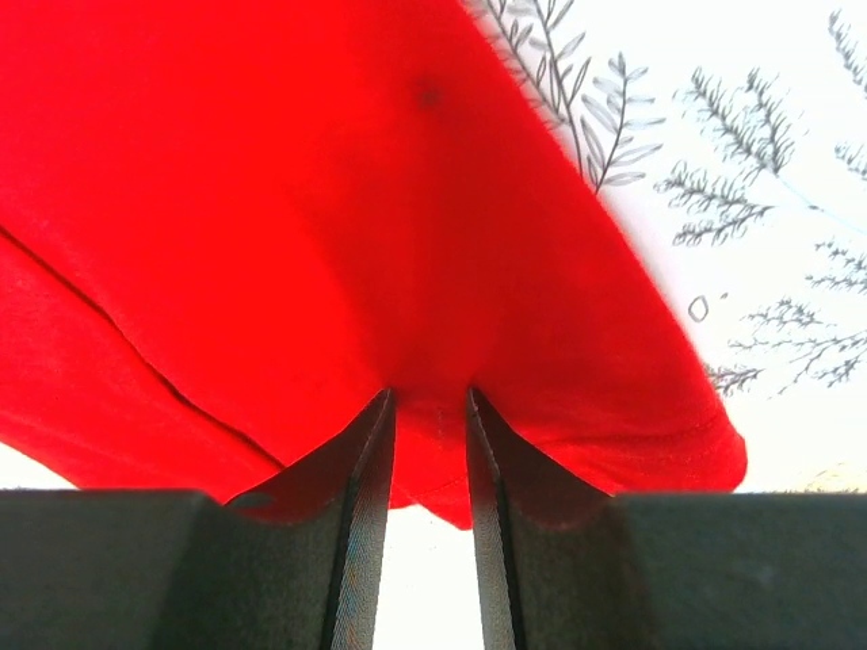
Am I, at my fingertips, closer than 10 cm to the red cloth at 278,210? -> Yes
